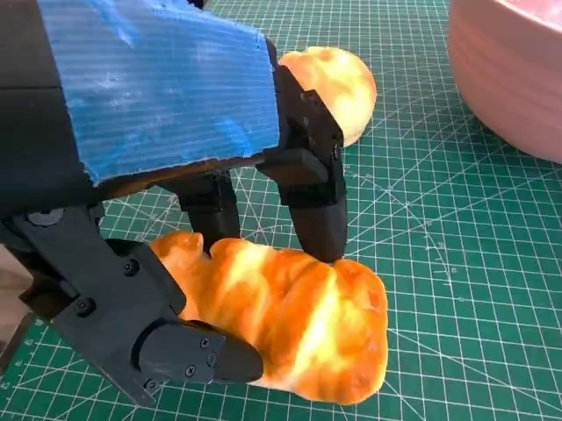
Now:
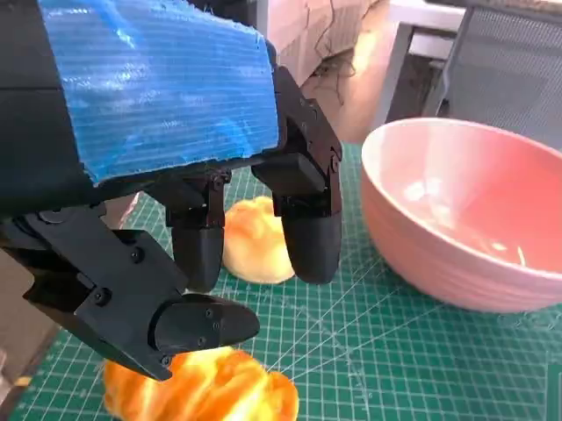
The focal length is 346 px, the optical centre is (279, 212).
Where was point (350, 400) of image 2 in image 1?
[429, 274]
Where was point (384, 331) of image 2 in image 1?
[471, 202]
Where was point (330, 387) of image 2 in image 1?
[404, 260]
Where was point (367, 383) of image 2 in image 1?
[450, 257]
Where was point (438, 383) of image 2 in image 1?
[543, 259]
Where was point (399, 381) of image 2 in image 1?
[490, 255]
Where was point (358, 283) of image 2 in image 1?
[437, 149]
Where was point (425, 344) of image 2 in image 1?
[525, 216]
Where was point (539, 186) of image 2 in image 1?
out of view
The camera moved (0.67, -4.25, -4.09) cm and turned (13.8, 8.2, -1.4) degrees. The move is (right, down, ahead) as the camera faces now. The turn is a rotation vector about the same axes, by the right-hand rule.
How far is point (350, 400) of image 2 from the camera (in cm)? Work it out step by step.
Match in image 1: (429, 274)
Lens distortion: small
Without the rotation = (429, 274) rotated by (-13.8, -8.2, 1.4) degrees = (379, 363)
Disparity in y = 363 − 400 = -37 px
Pixels from centre = 363 − 212 = 151 px
Depth = (focal length × move down − pixels from centre × move ahead) ÷ disparity = (346 × (-4.25) − 151 × (-4.09)) ÷ (-37) = (-1470.5 − (-617.59)) ÷ (-37) = -852.91 ÷ (-37) = 23.1 cm
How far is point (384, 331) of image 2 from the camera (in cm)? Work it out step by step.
Match in image 1: (471, 202)
Lens distortion: small
Without the rotation = (471, 202) rotated by (-13.8, -8.2, 1.4) degrees = (413, 288)
Disparity in y = 288 − 331 = -43 px
Pixels from centre = 288 − 212 = 76 px
Depth = (focal length × move down − pixels from centre × move ahead) ÷ disparity = (346 × (-4.25) − 76 × (-4.09)) ÷ (-43) = (-1470.5 − (-310.84)) ÷ (-43) = -1159.66 ÷ (-43) = 27.0 cm
